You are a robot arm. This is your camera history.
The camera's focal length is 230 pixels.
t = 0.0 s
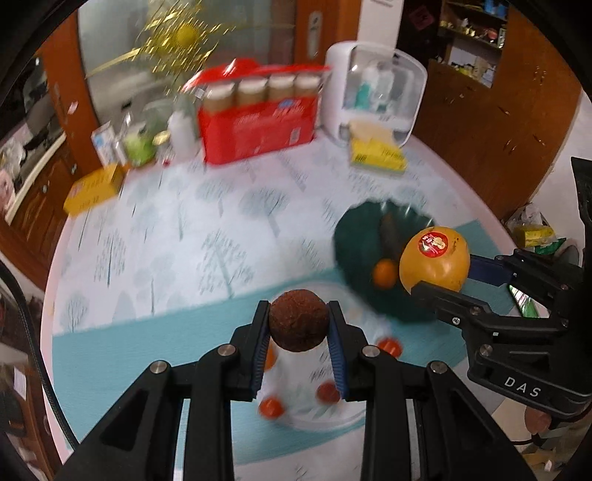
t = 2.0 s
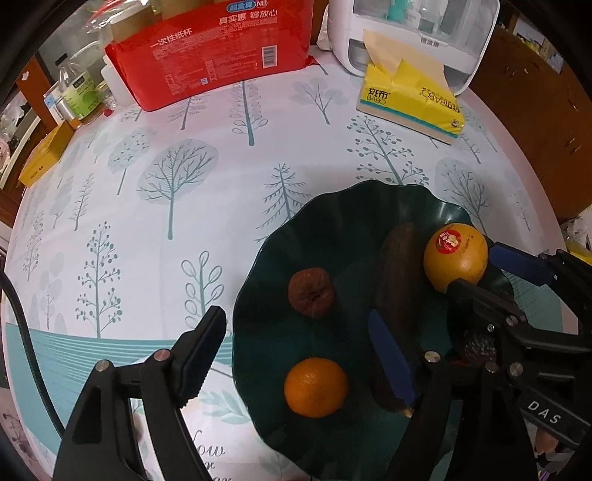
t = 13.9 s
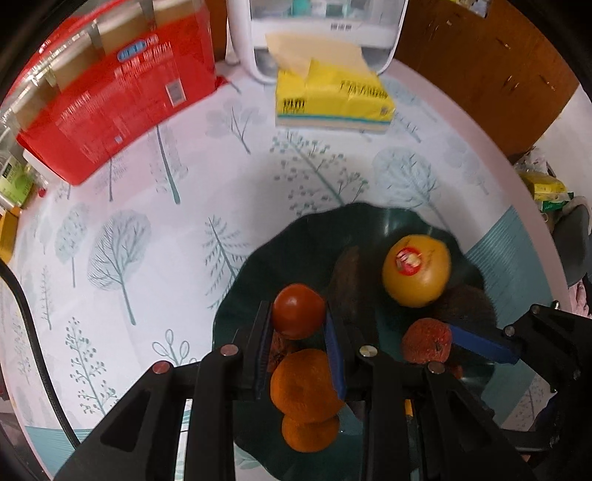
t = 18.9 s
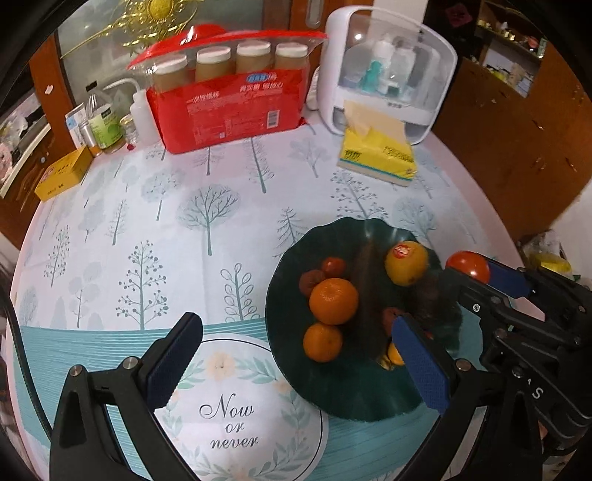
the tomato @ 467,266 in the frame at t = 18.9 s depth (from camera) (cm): 11
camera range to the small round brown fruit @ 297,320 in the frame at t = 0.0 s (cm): 10
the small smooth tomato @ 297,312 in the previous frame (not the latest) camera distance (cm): 10
